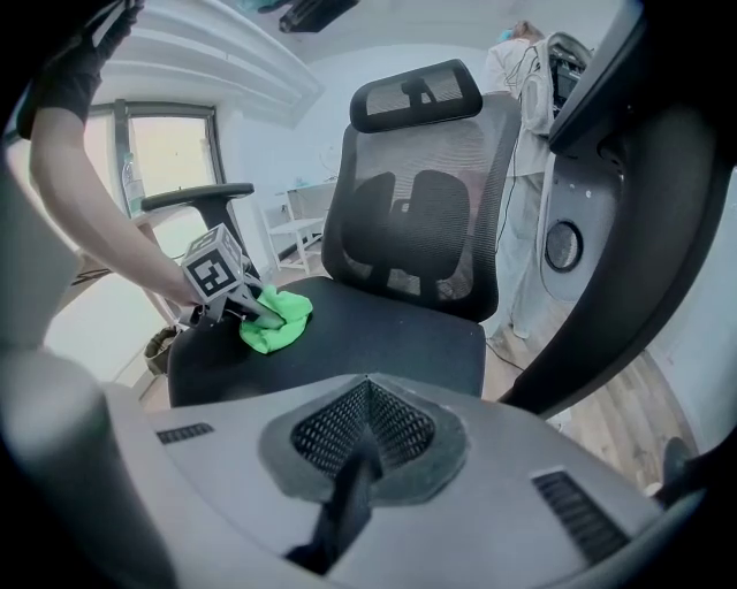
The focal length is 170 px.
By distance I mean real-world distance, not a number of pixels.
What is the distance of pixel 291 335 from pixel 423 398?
0.280 m

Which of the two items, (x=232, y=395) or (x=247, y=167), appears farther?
(x=247, y=167)

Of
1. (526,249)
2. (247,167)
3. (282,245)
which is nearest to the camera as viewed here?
(526,249)

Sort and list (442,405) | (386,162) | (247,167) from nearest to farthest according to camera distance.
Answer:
(442,405) < (386,162) < (247,167)

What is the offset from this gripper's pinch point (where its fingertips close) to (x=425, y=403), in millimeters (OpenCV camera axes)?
(32, -2, -40)

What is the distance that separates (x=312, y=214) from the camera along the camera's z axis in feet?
6.711

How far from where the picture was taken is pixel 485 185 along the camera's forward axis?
0.925 ft

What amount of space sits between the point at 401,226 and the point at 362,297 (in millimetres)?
198

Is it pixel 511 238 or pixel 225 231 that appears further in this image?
pixel 511 238

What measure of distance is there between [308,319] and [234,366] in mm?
165

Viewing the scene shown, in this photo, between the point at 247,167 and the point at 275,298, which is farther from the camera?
the point at 247,167

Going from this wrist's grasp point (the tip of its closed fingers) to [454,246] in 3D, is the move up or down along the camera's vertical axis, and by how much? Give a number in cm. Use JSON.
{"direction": "up", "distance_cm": 14.1}

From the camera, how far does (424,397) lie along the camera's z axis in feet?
0.231

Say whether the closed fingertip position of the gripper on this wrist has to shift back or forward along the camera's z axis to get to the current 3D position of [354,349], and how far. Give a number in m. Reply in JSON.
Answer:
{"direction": "forward", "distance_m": 0.165}

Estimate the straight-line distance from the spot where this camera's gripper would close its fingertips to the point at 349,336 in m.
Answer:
0.199

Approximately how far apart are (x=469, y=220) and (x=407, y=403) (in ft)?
1.165

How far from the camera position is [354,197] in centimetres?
46.7

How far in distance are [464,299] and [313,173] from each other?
2.646 meters

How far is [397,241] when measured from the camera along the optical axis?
41.2cm

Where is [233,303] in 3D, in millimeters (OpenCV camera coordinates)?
(-206, 21, 225)

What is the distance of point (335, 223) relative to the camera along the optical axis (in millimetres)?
505

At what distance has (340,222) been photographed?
0.495 metres

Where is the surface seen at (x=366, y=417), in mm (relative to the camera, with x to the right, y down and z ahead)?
(-1, 81, 95)

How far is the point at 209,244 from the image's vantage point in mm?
178

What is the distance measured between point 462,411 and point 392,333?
0.248m

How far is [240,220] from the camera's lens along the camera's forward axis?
56.26 inches

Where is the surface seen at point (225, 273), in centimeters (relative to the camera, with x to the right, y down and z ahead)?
(-19.4, -2.2, 19.6)
